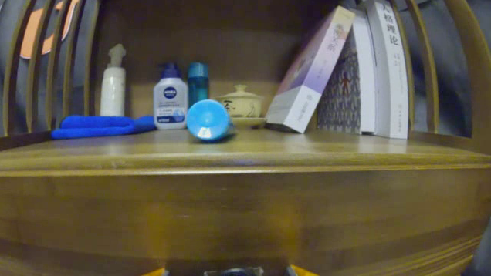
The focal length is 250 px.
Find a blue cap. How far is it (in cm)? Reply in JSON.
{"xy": [208, 122], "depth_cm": 17.4}
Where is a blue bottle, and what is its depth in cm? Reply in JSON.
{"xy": [198, 68], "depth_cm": 40.5}
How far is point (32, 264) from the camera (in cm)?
13.6
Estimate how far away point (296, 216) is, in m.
0.131
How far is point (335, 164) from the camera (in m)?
0.128
